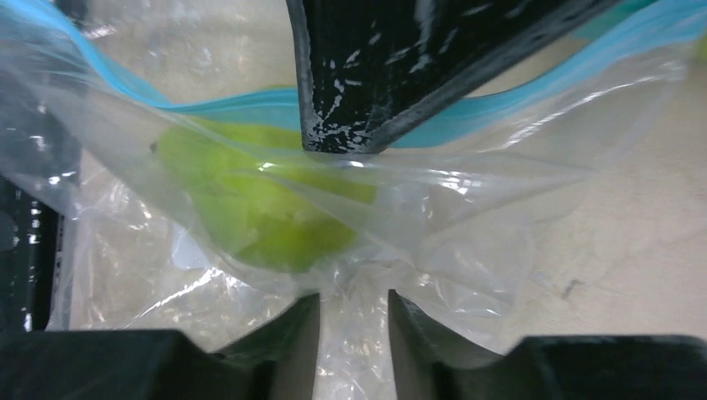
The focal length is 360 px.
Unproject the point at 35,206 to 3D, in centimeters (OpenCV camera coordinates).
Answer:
(-15.8, 0.1, 17.4)

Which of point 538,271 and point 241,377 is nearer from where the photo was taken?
point 241,377

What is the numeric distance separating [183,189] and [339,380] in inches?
4.93

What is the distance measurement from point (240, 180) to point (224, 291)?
0.058 m

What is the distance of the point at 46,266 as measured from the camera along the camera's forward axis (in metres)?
0.179

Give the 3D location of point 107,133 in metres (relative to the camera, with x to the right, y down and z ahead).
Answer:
(-0.124, -0.035, 0.175)

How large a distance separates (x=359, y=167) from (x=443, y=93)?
0.116m

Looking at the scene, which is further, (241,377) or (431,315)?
(431,315)

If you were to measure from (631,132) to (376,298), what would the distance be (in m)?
0.155

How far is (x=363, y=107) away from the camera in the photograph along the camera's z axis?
69mm

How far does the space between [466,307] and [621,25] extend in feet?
0.517

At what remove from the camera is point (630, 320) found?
0.192 m

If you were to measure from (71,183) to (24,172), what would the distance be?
0.020m

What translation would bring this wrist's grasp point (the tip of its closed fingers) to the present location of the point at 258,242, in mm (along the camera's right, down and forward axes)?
(-48, -17, 32)

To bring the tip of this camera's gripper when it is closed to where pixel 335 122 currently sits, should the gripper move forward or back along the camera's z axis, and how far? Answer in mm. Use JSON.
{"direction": "back", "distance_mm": 72}

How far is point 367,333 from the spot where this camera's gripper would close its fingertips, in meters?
0.051

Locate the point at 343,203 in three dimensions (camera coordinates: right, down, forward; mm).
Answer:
(-8, 0, 180)

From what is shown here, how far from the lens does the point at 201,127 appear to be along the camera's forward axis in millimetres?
173

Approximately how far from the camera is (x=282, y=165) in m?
0.174

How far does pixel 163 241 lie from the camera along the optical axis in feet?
0.599

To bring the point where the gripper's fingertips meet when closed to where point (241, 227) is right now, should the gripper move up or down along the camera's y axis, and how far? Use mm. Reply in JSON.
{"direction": "up", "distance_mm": 25}

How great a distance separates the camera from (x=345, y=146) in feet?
0.253

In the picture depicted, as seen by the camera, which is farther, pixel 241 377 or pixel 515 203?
pixel 515 203

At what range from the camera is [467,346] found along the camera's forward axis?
0.082 metres

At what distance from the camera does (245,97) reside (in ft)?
0.570
